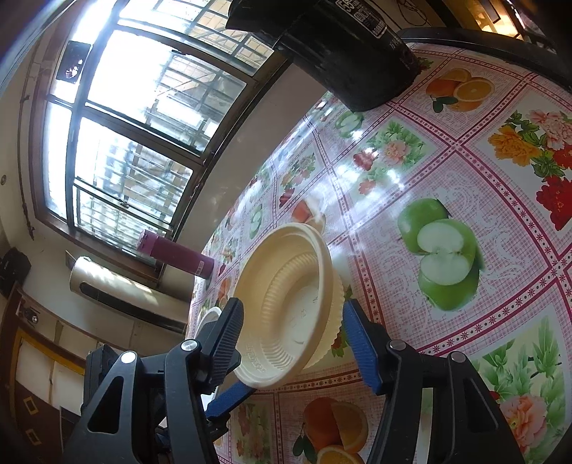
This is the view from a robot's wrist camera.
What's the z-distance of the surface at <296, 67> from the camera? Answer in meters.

0.793m

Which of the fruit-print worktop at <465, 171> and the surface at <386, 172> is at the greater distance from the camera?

the surface at <386, 172>

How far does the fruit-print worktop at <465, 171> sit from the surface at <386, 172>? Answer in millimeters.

82mm

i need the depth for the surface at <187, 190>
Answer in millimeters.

1382mm

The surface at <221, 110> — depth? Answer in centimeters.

108.8cm

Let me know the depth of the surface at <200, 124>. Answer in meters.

1.113m

